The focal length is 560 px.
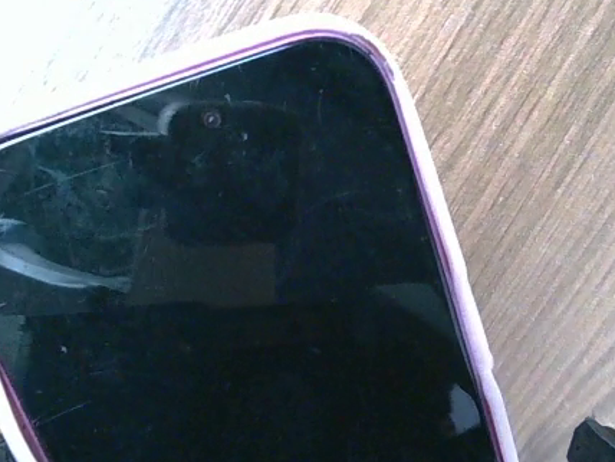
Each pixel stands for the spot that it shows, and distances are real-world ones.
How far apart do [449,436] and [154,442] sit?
0.052 meters

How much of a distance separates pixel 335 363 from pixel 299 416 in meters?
0.011

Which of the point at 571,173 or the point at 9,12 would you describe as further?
the point at 571,173

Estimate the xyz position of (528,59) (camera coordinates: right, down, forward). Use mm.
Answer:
(41, -31, 106)

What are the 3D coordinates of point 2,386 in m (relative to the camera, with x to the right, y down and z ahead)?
(-0.046, 0.023, 0.082)

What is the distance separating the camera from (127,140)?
84mm

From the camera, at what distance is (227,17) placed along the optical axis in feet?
0.308

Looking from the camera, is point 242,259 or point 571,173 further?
point 571,173

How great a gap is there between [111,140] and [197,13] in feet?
0.086

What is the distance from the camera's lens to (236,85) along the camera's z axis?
0.086 meters

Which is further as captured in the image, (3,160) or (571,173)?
(571,173)

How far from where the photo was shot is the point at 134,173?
8.4 centimetres

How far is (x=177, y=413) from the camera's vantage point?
0.090 m

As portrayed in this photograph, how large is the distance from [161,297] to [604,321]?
0.289ft

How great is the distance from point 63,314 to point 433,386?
63 mm

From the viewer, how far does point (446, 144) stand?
0.340 feet

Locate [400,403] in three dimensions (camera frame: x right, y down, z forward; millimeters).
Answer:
(16, 31, 98)

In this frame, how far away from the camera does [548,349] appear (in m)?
0.112

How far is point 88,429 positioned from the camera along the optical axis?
8.7cm

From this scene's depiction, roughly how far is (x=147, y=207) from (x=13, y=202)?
0.74 inches

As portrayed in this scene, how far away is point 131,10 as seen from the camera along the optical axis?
9.1cm
